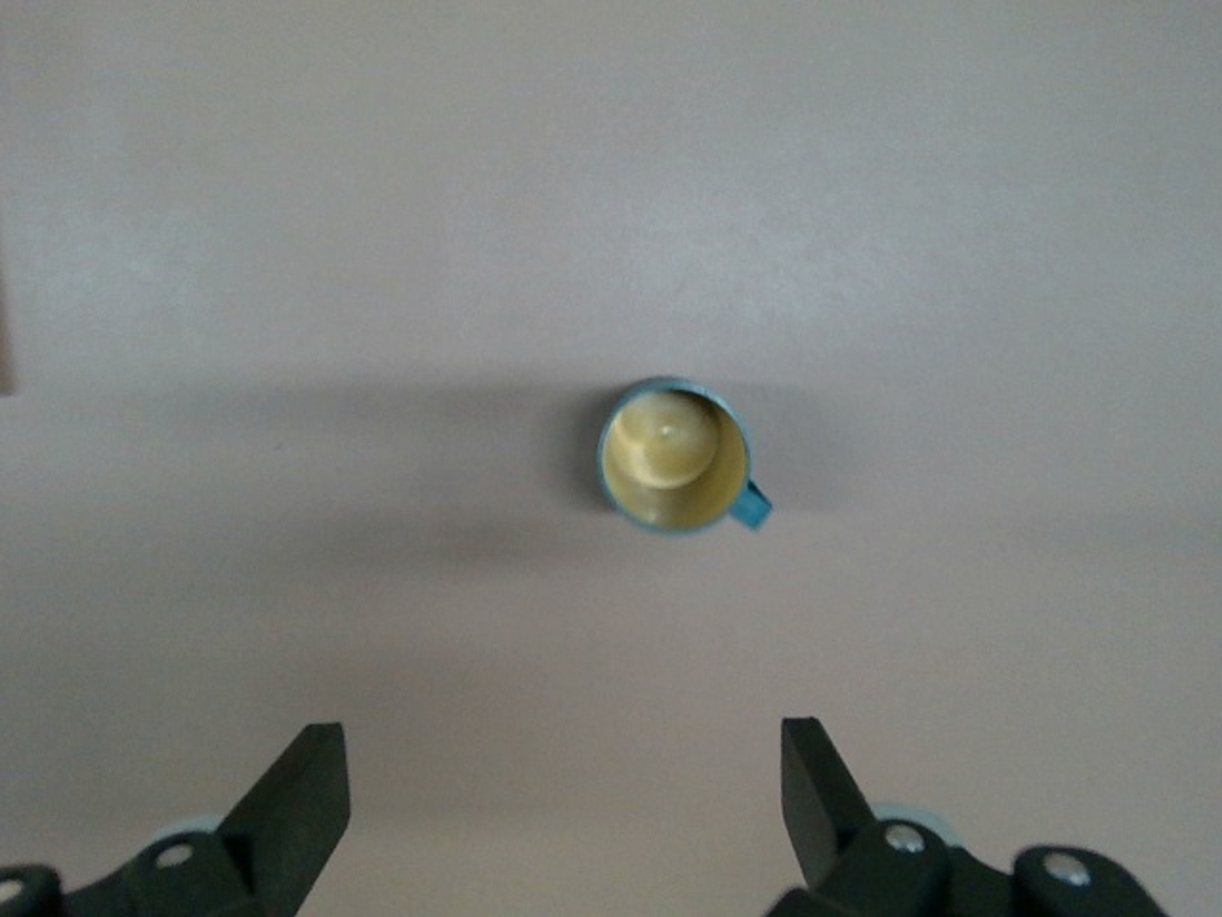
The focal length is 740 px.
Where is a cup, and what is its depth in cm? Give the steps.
Location: (673, 444)
Edge pixels: (597, 459), (750, 450)
Apparent span = sqrt((750 - 597)**2 + (459 - 450)**2) = 153 px
Actual span ~ 9.6 cm
Distance = focal length * actual span / apparent span = 740 * 9.6 / 153 = 46.4 cm
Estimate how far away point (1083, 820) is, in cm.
53.8
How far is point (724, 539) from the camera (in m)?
0.501
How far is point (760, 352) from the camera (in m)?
0.475
